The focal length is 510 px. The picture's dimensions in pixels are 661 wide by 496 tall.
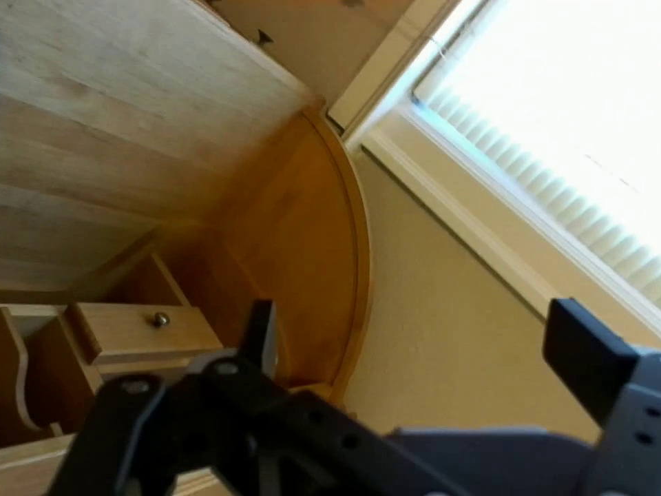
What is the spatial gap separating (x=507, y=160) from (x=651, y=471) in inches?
30.14

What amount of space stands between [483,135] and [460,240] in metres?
0.185

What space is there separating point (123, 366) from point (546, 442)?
23.90 inches

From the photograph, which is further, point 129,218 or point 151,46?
point 129,218

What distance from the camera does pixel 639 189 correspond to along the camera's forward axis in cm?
69.8

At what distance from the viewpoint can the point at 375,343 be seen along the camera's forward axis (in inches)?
30.39

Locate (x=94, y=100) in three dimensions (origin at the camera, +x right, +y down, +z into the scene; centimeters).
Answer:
(-28.4, -17.8, 60.3)

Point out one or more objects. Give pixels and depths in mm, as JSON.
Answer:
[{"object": "tan wall", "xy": [460, 330], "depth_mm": 722}, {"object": "little drawer", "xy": [136, 336], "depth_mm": 643}]

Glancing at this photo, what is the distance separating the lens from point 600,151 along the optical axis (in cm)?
72.5

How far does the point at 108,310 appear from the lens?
0.641 meters

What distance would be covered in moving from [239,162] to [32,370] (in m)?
0.427

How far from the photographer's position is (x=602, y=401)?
132 mm

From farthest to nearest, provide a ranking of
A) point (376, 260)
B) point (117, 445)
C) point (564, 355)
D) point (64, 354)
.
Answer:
point (376, 260), point (64, 354), point (564, 355), point (117, 445)

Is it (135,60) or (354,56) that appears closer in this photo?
(135,60)

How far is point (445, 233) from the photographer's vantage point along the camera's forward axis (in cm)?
76.4

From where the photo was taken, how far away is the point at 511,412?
0.667 m

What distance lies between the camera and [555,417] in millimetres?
644

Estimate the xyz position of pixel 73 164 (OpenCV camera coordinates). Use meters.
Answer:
(-0.332, -0.108, 0.646)
